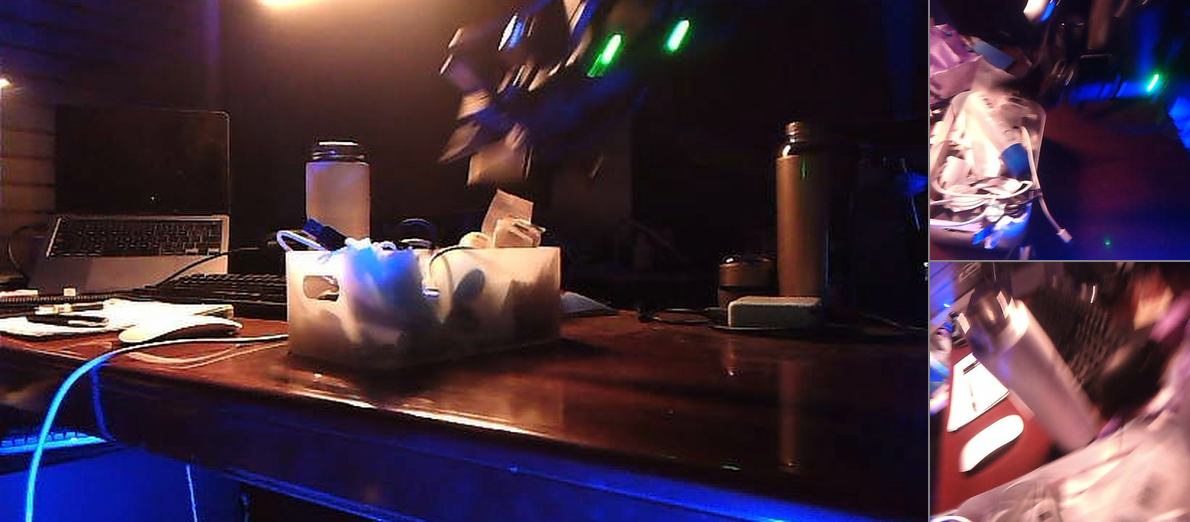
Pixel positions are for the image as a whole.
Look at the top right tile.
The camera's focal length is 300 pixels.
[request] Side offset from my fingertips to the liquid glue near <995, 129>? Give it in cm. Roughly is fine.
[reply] Left: 8cm.
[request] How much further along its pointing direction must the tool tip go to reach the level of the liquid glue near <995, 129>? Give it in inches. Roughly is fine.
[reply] About 13in.
